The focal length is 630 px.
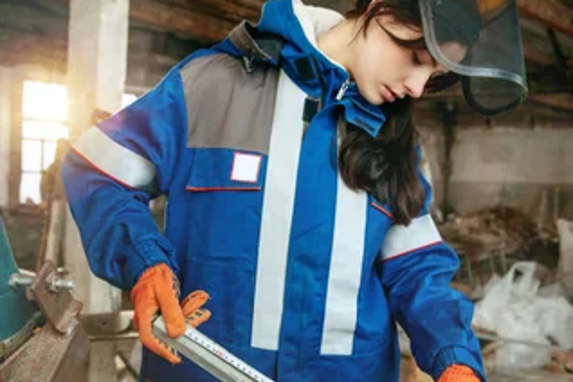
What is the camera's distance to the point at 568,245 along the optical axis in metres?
5.95

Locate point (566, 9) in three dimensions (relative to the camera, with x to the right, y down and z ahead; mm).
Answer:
(2260, -1460, 4869)

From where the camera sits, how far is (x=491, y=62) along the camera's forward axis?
141cm

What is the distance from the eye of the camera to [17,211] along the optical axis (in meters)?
7.19

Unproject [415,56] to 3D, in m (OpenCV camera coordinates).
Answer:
(0.30, -0.31, 1.44)

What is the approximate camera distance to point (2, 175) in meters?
7.13

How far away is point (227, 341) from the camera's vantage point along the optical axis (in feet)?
4.89

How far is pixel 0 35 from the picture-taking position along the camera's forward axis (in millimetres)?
6967

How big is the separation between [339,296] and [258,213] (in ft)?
0.91

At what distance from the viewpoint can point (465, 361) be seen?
1.36 meters

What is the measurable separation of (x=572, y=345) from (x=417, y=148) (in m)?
4.19

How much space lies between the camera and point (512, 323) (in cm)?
505

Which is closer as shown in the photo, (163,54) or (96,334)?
(96,334)

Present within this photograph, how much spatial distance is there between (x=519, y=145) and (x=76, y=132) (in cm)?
1330

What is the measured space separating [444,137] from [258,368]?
14144 millimetres

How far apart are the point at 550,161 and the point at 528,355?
391 inches

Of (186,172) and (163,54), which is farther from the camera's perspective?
(163,54)

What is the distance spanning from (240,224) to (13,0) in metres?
6.45

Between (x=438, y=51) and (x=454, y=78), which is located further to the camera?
(x=454, y=78)

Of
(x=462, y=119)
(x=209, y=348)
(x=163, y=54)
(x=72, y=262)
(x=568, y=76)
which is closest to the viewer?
(x=209, y=348)

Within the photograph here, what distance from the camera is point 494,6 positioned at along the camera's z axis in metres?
1.44

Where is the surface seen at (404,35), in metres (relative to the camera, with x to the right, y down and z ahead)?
(0.27, -0.36, 1.42)

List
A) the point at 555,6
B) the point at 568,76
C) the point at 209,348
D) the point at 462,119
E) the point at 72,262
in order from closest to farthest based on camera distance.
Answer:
1. the point at 209,348
2. the point at 72,262
3. the point at 555,6
4. the point at 568,76
5. the point at 462,119
